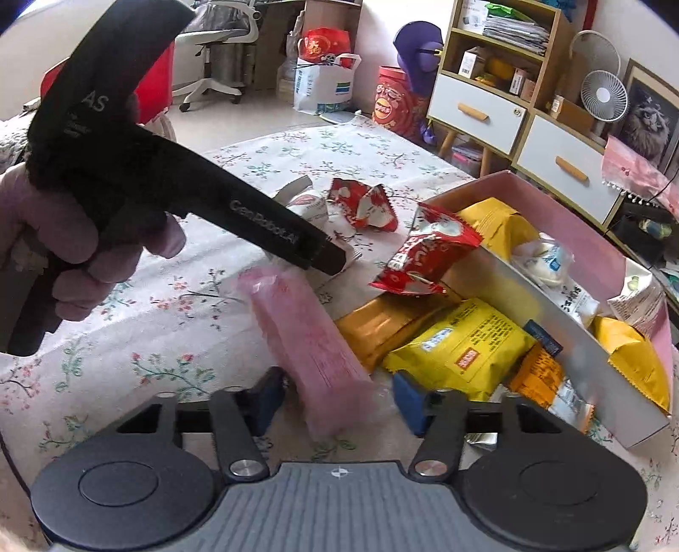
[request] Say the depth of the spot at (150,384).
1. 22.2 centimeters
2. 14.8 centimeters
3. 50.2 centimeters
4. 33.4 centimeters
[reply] 2
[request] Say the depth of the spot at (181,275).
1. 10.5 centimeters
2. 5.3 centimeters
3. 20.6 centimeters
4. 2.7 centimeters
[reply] 3
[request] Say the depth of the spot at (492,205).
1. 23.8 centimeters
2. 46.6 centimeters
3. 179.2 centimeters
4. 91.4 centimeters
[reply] 1
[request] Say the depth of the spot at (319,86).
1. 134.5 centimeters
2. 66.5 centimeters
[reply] 1
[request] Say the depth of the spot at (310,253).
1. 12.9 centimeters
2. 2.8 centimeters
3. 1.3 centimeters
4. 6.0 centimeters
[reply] 1
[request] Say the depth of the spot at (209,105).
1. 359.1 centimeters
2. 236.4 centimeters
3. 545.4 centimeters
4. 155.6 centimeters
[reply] 4
